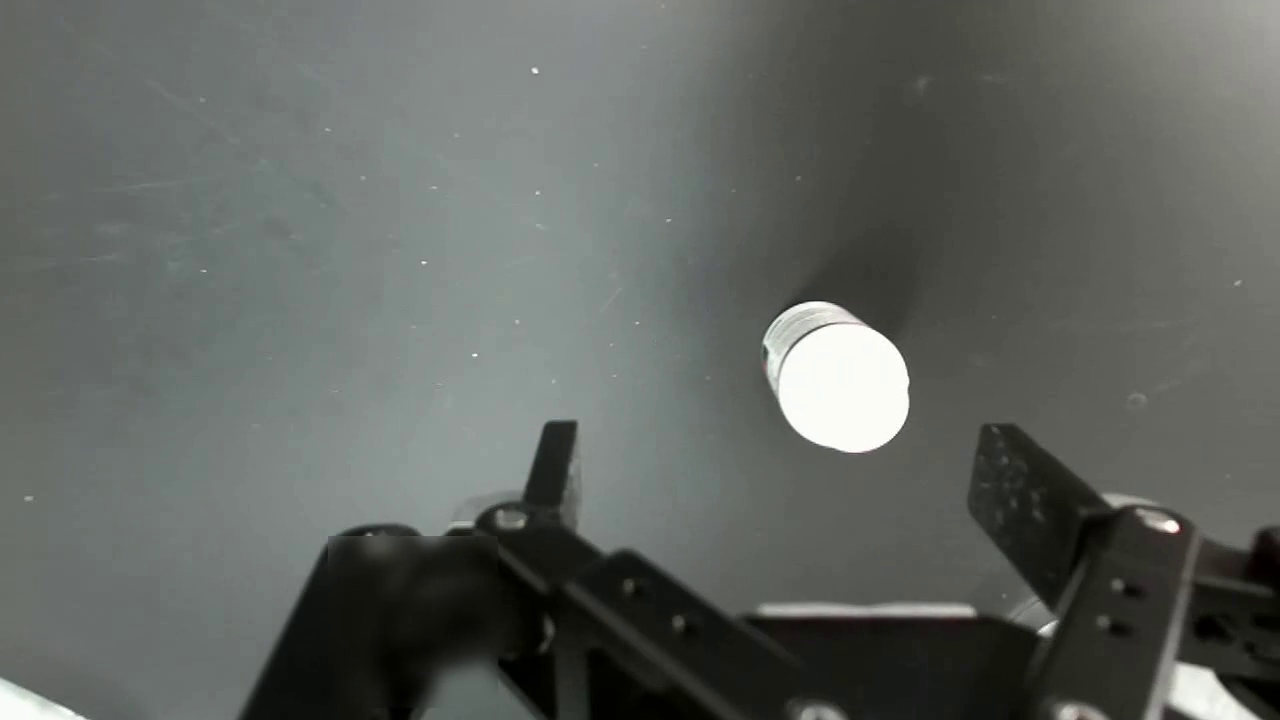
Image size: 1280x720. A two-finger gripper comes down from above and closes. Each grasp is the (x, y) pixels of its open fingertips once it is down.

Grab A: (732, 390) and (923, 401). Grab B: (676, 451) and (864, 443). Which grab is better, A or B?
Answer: A

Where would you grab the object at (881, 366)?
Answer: [[766, 423], [895, 319]]

